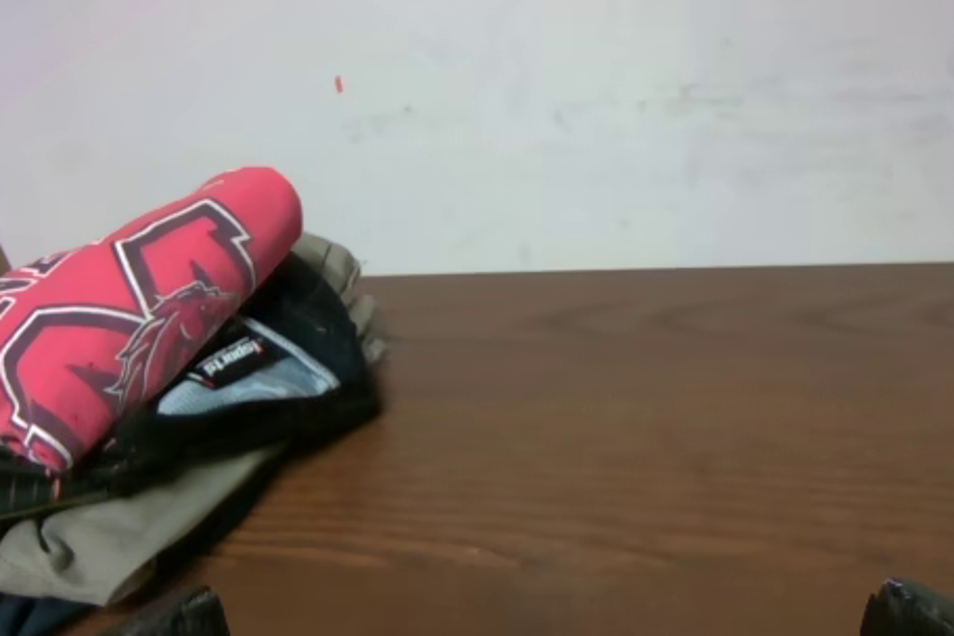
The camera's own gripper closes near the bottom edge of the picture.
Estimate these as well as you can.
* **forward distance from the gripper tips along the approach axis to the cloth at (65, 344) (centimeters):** 19.0
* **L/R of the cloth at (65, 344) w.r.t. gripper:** left
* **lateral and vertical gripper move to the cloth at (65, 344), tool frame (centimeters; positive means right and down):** [-20.3, 4.0]
